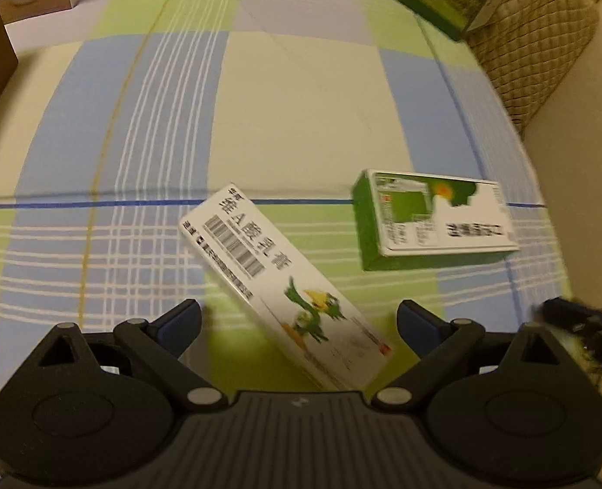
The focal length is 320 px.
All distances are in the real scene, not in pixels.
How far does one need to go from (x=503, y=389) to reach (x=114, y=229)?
195 mm

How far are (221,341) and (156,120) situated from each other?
15.2cm

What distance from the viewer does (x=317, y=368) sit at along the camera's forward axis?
0.143 metres

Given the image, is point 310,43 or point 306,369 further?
point 310,43

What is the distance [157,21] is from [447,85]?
0.293 metres

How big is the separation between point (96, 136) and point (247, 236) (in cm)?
13.6

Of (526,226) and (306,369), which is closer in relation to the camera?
(306,369)

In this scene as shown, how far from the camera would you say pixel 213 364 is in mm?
158

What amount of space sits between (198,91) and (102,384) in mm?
212

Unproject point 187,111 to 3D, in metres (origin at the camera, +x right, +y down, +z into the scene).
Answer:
(-0.080, -0.092, 0.203)

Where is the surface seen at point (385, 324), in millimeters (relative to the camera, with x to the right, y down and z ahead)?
(50, 48, 184)

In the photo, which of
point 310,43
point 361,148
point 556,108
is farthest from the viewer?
point 556,108

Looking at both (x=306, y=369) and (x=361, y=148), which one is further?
(x=361, y=148)

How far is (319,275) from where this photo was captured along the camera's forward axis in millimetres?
158

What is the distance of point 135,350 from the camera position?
0.078m

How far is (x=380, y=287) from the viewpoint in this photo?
191 mm

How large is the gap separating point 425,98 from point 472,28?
0.195 metres

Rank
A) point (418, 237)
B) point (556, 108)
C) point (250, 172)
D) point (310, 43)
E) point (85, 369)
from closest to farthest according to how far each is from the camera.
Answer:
point (85, 369)
point (418, 237)
point (250, 172)
point (310, 43)
point (556, 108)

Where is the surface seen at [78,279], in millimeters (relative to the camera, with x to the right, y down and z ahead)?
(-128, 22, 154)

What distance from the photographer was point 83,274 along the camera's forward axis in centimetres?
15.6

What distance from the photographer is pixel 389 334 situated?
0.596ft

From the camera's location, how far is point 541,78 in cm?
52.0

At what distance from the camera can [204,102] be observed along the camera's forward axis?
0.208 m
